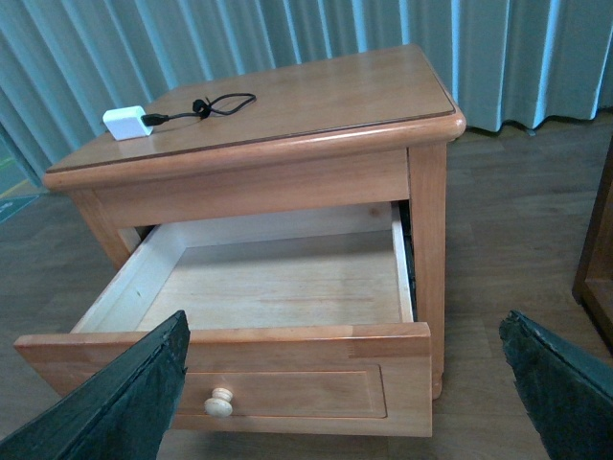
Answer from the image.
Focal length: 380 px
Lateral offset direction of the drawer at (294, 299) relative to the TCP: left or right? left
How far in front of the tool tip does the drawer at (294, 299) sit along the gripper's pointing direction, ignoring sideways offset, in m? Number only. 0.305
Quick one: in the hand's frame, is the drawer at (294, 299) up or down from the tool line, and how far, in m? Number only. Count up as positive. -0.246
